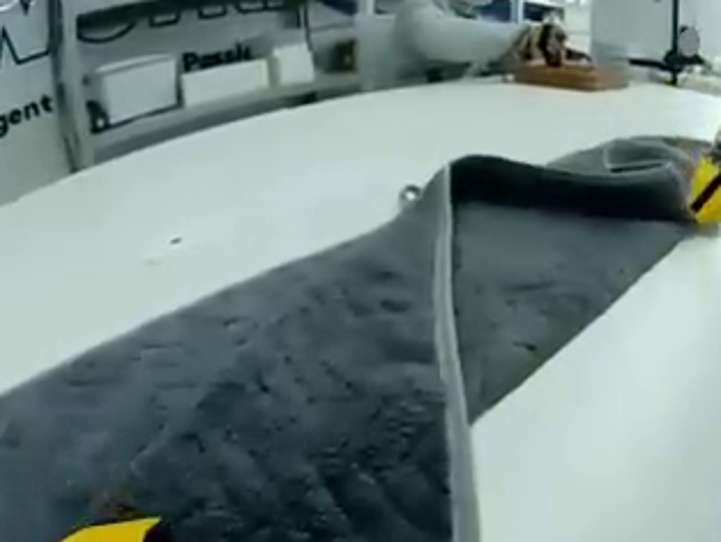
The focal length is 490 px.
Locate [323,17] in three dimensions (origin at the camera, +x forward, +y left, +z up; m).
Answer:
(2.862, 0.293, 1.631)

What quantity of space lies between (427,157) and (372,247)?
26.8 cm

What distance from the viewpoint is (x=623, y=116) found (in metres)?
0.79

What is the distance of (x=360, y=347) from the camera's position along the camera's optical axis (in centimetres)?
20.5

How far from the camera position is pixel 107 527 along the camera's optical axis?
0.10 metres

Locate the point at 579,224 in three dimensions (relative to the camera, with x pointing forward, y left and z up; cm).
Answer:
(32.0, -15.3, 3.5)

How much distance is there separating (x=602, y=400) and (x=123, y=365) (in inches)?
8.97

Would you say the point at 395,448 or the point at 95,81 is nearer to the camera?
the point at 395,448

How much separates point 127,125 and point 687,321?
216.2 centimetres

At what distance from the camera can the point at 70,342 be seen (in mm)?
265

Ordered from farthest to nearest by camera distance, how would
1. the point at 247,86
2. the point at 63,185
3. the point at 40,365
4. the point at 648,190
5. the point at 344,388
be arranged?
the point at 247,86 > the point at 63,185 > the point at 648,190 > the point at 40,365 > the point at 344,388

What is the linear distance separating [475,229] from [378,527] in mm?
226

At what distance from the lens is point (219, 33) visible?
8.207ft

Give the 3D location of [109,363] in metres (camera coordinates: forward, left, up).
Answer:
(0.232, 0.135, -0.045)

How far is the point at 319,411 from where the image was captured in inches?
6.71

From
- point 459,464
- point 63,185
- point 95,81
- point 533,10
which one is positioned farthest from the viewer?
point 533,10

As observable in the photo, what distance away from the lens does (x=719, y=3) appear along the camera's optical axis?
3.74m

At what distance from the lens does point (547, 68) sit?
1.25m

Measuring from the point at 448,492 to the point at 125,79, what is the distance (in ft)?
7.48

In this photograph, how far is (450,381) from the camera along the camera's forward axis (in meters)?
0.18

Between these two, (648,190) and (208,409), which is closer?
(208,409)

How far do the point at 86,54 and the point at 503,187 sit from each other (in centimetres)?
249.7

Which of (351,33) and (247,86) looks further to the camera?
(351,33)
